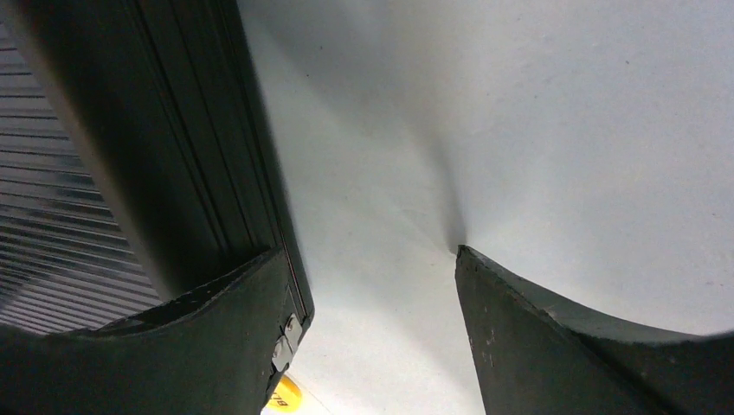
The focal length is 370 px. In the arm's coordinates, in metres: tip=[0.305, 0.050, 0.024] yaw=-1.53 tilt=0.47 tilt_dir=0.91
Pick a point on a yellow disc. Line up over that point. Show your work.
Yellow disc: at (286, 398)
Spot straight below the gripper: (379, 234)
Gap right in the image ≈ -0.068 m
Gap up in the image ≈ -0.164 m
Image right, in the arm's axes = (cos(yaw), sin(yaw)) = (cos(-1.53), sin(-1.53)) = (0.041, -0.999)
Image up, in the arm's axes = (-sin(yaw), cos(yaw)) = (0.999, 0.041)
Move = gap right · image right + gap up · image up = -0.068 · (0.041, -0.999) + (-0.164) · (0.999, 0.041) = (-0.167, 0.061) m
Target = tip + move = (0.305, 0.050) + (-0.167, 0.061) = (0.138, 0.111) m
Length of the move = √((-0.167)² + 0.061²) = 0.178 m
Already lined up (within 0.02 m)? 0.178 ≥ 0.02, so no
